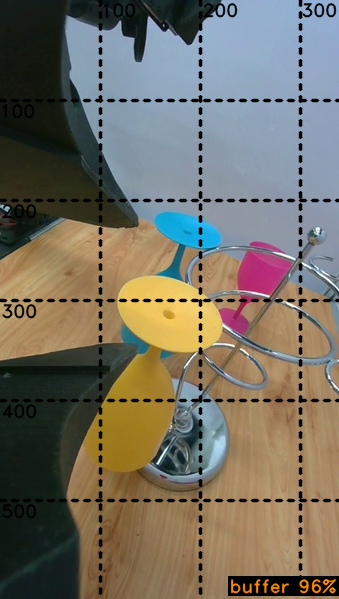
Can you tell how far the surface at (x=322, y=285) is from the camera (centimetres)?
87.7
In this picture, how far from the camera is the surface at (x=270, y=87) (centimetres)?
66.5
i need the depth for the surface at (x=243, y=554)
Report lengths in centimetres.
32.1
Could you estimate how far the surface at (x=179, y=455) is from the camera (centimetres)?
36.0
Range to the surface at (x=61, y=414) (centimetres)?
6.1
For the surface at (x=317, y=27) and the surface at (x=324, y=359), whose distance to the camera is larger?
surface at (x=317, y=27)
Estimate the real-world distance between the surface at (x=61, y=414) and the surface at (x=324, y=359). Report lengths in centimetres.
22.0
